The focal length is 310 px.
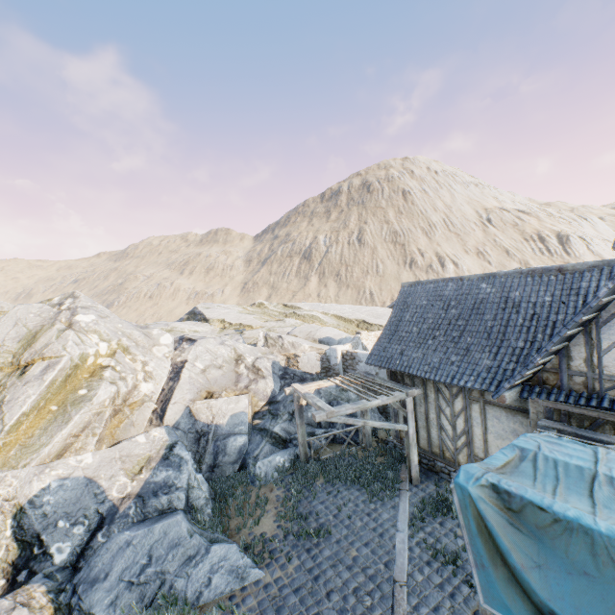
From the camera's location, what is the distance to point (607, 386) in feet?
20.6

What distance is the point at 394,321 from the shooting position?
40.7 feet

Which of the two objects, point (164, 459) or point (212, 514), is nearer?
point (212, 514)

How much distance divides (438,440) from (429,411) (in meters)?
0.94

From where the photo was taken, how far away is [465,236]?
226 feet

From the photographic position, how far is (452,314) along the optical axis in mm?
10539

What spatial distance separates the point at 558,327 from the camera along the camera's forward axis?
308 inches

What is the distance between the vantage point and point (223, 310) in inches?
1069

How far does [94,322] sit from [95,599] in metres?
9.86

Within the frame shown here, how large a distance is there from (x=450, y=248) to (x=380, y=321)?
46409 mm

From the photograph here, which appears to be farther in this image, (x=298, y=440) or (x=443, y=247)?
(x=443, y=247)

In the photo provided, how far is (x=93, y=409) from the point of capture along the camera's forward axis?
10719mm

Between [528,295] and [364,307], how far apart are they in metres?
22.9

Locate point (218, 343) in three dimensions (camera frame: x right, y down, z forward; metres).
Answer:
(-4.75, 1.93, 16.44)

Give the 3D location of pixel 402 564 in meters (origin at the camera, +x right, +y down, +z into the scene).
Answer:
(2.16, 5.85, 7.00)

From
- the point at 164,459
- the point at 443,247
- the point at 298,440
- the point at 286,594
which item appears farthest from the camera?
the point at 443,247

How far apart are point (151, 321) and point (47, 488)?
68529 millimetres

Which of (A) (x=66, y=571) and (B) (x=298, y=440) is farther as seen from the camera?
(B) (x=298, y=440)

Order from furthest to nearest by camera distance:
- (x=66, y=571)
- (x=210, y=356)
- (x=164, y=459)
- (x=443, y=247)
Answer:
(x=443, y=247) → (x=210, y=356) → (x=164, y=459) → (x=66, y=571)

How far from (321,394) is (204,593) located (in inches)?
347

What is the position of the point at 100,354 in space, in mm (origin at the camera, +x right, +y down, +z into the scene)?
(-8439, 1899, 12531)

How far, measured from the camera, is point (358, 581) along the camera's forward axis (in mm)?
6727

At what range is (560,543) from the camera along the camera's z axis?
4.03 m
